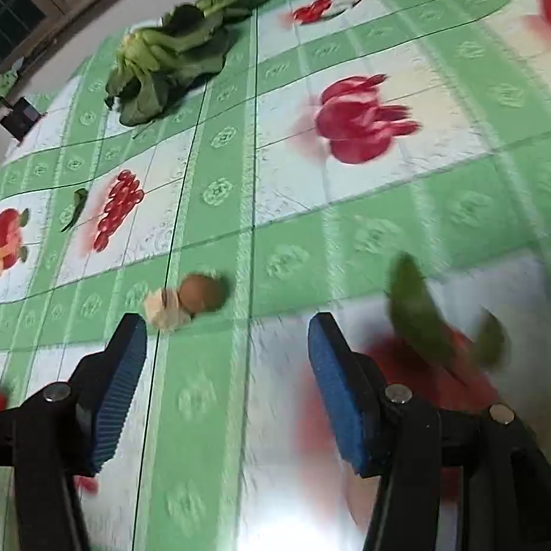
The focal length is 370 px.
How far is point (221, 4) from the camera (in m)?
0.391
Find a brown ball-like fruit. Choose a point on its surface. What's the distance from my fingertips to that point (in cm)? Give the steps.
Where the fingertips would meet: pixel (228, 331), depth ≈ 12.9 cm
Brown ball-like fruit: pixel (200, 293), depth ≈ 18.1 cm
Ahead = object depth - fingertip depth = 18.1 - 12.9 = 5.2 cm
Right of the fingertips ≈ -1.3 cm
Down from the fingertips ≈ -0.5 cm
Total distance = √(ahead² + right² + down²) = √(5.2² + (-1.3)² + (-0.5)²) = 5.4 cm
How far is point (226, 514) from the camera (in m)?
0.125
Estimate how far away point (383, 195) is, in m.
0.174
